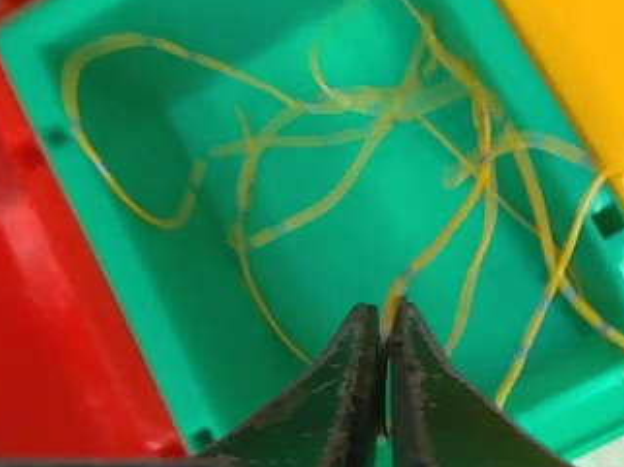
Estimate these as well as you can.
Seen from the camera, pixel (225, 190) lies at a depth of 27.5 centimeters.
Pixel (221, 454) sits 8.1 centimeters from the camera.
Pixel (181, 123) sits 27.9 centimeters from the camera.
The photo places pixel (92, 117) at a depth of 21.7 centimeters.
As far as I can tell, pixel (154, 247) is 21.2 centimeters from the camera.
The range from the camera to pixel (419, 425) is 8.7 centimeters.
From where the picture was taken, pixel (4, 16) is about 22.9 centimeters away.
